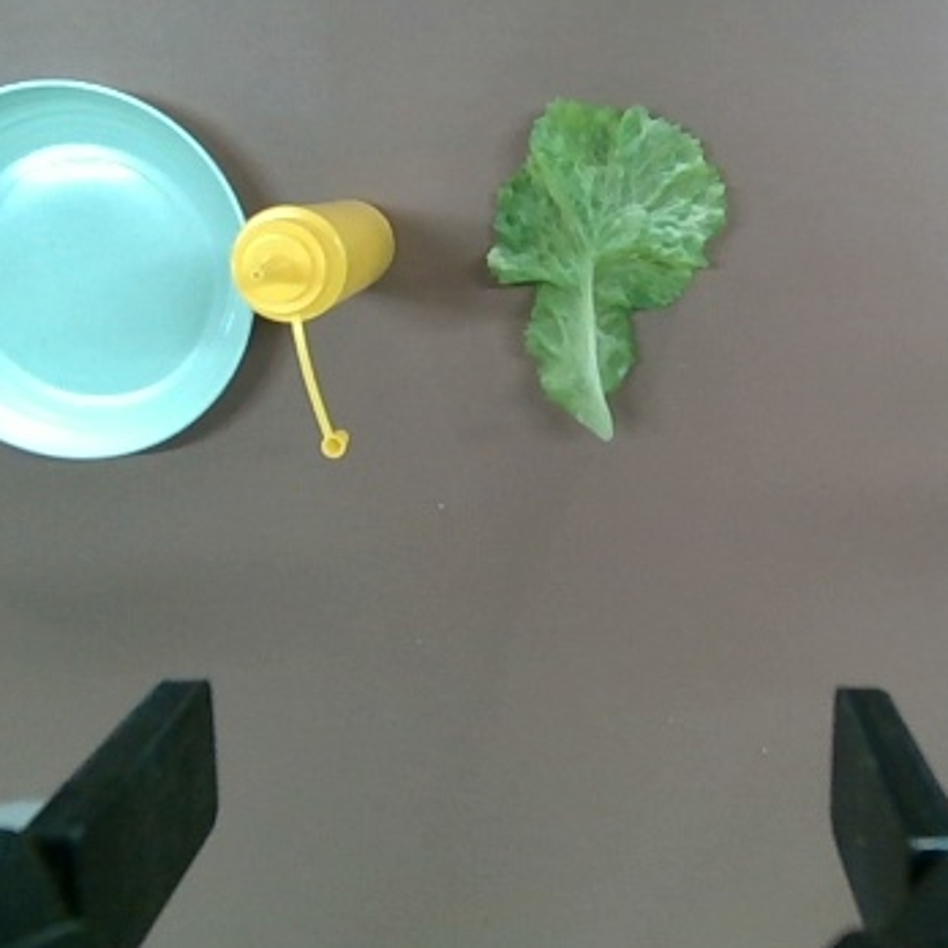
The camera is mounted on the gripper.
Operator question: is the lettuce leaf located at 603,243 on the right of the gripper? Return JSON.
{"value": true}
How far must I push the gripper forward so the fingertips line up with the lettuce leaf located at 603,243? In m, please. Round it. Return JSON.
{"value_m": 0.39}
